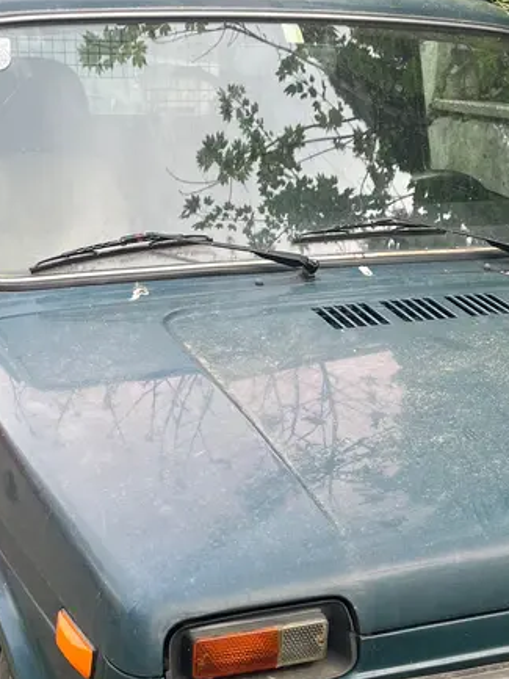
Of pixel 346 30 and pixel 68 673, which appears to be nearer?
pixel 68 673

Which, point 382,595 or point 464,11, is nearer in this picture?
point 382,595

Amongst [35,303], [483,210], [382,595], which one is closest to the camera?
[382,595]

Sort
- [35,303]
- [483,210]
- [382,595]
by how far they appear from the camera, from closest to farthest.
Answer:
[382,595]
[35,303]
[483,210]

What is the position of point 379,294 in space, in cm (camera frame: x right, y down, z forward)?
(29, -10, 290)

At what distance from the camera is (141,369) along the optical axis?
245cm

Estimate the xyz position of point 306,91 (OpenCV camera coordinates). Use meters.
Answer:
(0.13, -0.61, 3.22)

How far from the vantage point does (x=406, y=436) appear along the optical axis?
221cm

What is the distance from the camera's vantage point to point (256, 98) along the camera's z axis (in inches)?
124

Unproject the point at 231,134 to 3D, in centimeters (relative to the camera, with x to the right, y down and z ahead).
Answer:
(-5, -48, 308)

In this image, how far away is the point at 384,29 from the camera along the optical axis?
3.45 m

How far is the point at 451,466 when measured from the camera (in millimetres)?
2114

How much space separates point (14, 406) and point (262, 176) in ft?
3.23

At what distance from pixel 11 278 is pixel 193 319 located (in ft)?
1.42

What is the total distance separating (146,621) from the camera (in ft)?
5.83

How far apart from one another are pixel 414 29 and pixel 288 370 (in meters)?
1.44

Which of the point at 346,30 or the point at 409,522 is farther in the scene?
the point at 346,30

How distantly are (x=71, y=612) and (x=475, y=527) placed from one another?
650mm

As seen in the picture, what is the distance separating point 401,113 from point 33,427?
1518 mm

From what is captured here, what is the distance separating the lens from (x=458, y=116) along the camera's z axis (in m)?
3.46

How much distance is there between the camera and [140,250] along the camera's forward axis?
290 cm

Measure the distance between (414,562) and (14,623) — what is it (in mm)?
752

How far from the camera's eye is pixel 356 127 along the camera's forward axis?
10.6 ft
